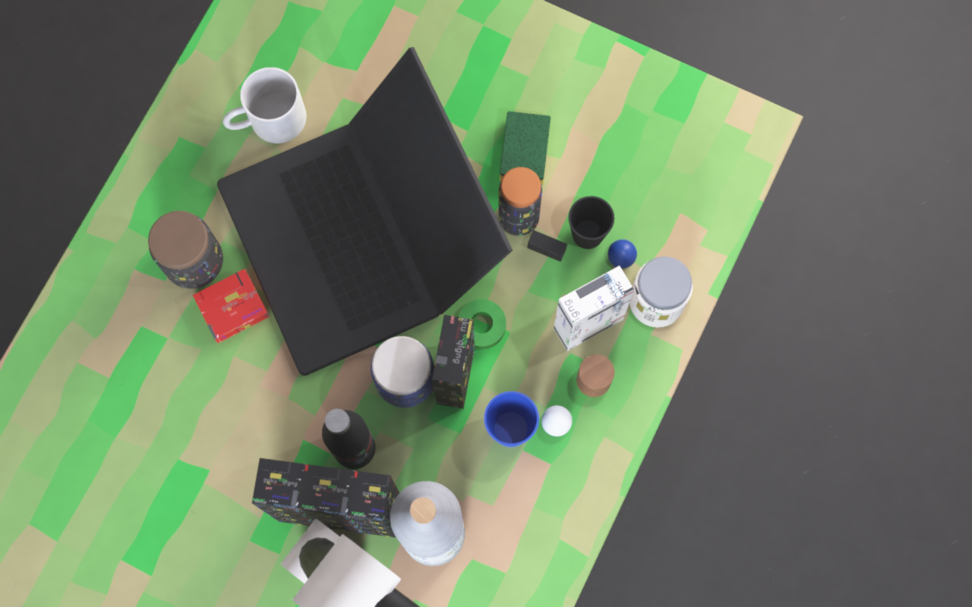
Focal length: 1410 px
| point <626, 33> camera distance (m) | 2.98 |
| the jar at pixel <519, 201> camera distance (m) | 1.94 |
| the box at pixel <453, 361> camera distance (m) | 1.85 |
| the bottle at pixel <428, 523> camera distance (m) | 1.68 |
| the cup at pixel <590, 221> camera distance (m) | 2.07 |
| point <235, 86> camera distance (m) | 2.13 |
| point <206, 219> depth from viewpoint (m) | 2.08 |
